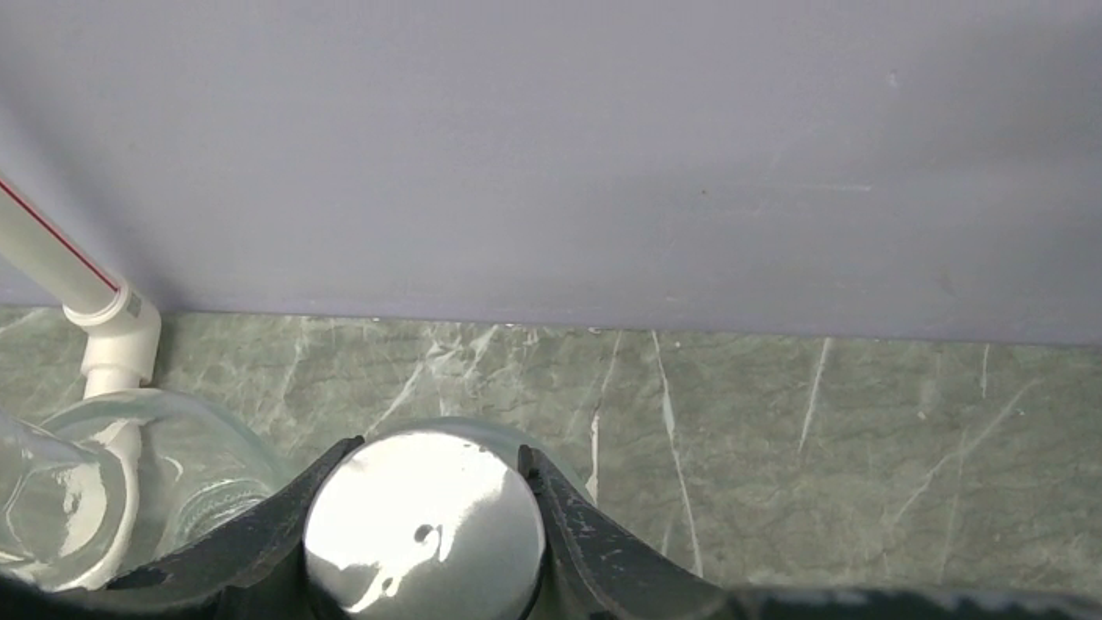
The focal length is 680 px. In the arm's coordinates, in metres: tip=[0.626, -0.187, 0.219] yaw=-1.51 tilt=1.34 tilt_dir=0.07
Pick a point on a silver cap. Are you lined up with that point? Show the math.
Silver cap: pixel (426, 525)
Going straight down, the gripper lands at: (468, 593)
Offset right in the image ≈ 0.000 m
Offset up in the image ≈ -0.027 m (measured in the arm's xy plane; from this camera angle, the point appears above the landing spot)
Image right, in the arm's axes = (cos(yaw), sin(yaw)) = (cos(-1.51), sin(-1.51)) = (0.061, -0.998)
Image up, in the arm's axes = (-sin(yaw), cos(yaw)) = (0.998, 0.061)
Move = offset right × image right + offset up × image up = 0.000 × (0.061, -0.998) + (-0.027) × (0.998, 0.061) = (-0.027, -0.002) m
New position = tip + move = (0.626, -0.187) + (-0.027, -0.002) = (0.599, -0.189) m
Length of the move = √((-0.027)² + (-0.002)²) = 0.027 m
Lined up (within 0.02 m)? 0.027 ≥ 0.02, so no
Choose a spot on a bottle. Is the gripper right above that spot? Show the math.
Bottle: pixel (66, 500)
Going straight down, the gripper lands at: (468, 593)
Offset right in the image ≈ -0.093 m
Offset up in the image ≈ -0.006 m (measured in the arm's xy plane; from this camera angle, the point appears above the landing spot)
Image right, in the arm's axes = (cos(yaw), sin(yaw)) = (cos(-1.51), sin(-1.51)) = (0.061, -0.998)
Image up, in the arm's axes = (-sin(yaw), cos(yaw)) = (0.998, 0.061)
Move = offset right × image right + offset up × image up = -0.093 × (0.061, -0.998) + (-0.006) × (0.998, 0.061) = (-0.012, 0.092) m
New position = tip + move = (0.626, -0.187) + (-0.012, 0.092) = (0.614, -0.095) m
Length of the move = √((-0.012)² + 0.092²) = 0.093 m
Lined up (within 0.02 m)? 0.093 ≥ 0.02, so no
